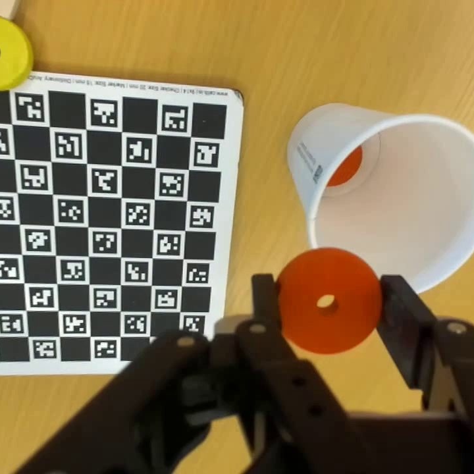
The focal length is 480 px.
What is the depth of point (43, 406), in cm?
37.3
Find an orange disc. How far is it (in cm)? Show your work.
Pixel: (343, 311)
Endpoints: (328, 248), (332, 353)
Span in pixels = sqrt((332 - 328)^2 + (353 - 248)^2) = 105 px
Physical span: about 3.7 cm
Depth = focal length * physical span / span in pixels = 480 * 3.7 / 105 = 16.9 cm
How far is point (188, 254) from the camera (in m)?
0.32
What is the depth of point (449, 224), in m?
0.24
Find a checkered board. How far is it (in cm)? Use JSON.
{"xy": [27, 203], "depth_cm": 28.8}
